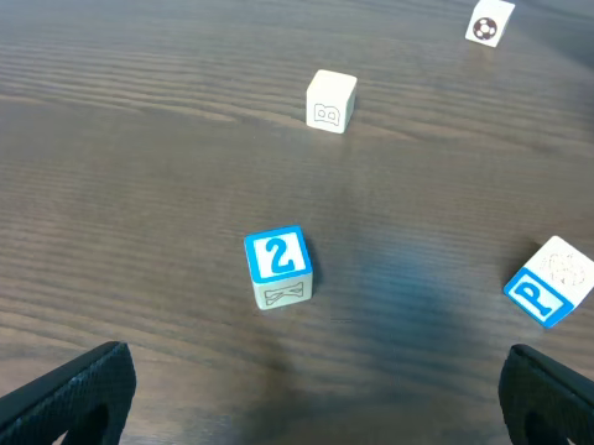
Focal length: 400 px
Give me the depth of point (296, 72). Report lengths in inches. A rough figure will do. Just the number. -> 14
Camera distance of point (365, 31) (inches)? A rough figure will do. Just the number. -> 15
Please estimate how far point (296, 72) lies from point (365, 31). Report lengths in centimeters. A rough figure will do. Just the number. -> 10
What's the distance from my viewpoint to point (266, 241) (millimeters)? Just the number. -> 208
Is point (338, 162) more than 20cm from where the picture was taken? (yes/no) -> Yes
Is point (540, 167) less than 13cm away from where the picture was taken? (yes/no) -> No
